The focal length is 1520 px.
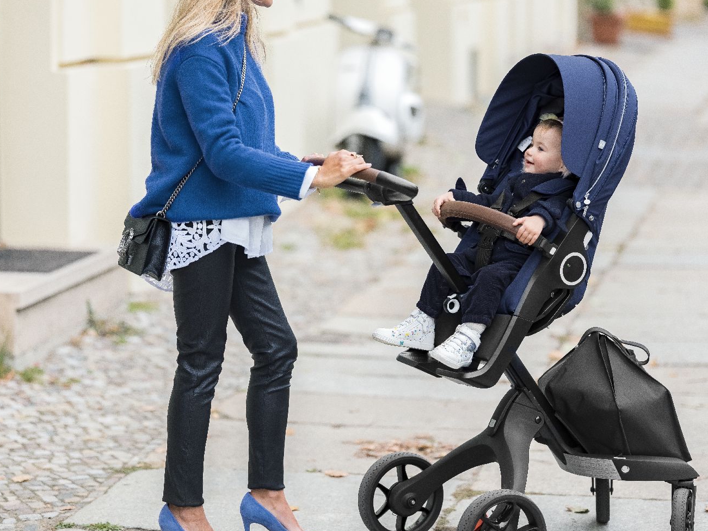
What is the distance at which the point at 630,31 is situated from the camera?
36.0 m

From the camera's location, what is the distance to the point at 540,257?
4.33m

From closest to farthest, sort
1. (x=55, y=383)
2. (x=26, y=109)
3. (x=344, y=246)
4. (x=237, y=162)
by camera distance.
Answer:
1. (x=237, y=162)
2. (x=55, y=383)
3. (x=26, y=109)
4. (x=344, y=246)

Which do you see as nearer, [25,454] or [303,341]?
[25,454]

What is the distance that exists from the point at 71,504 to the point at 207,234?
1.36m

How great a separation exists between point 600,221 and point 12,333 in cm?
321

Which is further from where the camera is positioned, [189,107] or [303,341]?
[303,341]

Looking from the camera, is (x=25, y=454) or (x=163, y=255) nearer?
(x=163, y=255)

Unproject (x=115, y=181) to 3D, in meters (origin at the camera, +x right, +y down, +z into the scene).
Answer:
(-1.34, -0.47, 8.51)

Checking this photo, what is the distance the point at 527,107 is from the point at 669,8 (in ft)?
119

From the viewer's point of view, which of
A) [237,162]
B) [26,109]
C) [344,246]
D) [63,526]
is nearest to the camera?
[237,162]

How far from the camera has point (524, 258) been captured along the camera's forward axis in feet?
14.4

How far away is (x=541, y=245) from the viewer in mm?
4264

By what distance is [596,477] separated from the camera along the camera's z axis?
4.71 m

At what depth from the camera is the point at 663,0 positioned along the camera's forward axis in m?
39.2

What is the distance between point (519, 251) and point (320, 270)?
5.27 meters

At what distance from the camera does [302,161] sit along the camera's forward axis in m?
4.28

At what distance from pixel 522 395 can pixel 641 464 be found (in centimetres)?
41

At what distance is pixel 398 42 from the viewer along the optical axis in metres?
14.1

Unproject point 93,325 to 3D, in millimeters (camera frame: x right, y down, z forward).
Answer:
(-1308, 302, 7630)

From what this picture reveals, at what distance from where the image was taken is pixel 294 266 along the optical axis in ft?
31.7

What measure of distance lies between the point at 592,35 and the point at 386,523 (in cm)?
2809

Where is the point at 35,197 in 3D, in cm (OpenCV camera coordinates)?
(-169, -36, 803)
